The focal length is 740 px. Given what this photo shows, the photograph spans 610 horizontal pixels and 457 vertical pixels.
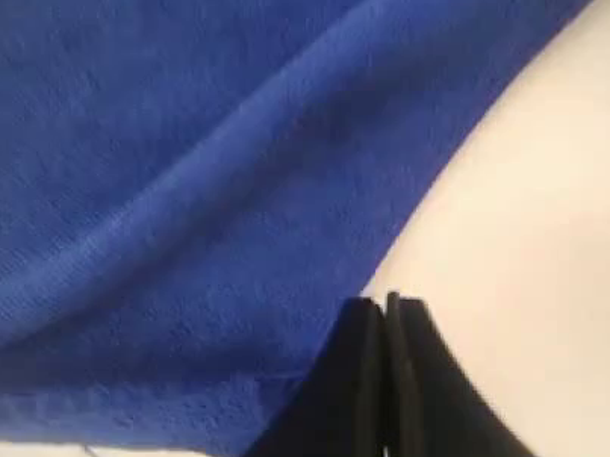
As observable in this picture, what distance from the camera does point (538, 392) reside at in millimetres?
193

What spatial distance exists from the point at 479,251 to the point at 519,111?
35 millimetres

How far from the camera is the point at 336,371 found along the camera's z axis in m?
0.09

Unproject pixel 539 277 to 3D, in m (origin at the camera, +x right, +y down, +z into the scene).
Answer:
(0.057, 0.012, 0.180)

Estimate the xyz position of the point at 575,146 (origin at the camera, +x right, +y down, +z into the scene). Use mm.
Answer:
(63, -19, 169)

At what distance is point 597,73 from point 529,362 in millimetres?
74

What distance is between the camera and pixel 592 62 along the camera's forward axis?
16.2 cm

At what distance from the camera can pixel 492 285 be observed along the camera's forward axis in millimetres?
178

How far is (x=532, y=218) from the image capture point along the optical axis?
6.84 inches

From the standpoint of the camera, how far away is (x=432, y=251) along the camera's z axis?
0.566 ft

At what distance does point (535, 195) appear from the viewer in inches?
6.76

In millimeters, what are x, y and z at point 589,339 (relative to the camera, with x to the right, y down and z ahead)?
(73, 29, 190)

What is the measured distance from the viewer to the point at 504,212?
172 millimetres

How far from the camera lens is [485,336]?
0.602ft

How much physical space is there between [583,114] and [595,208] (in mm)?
24
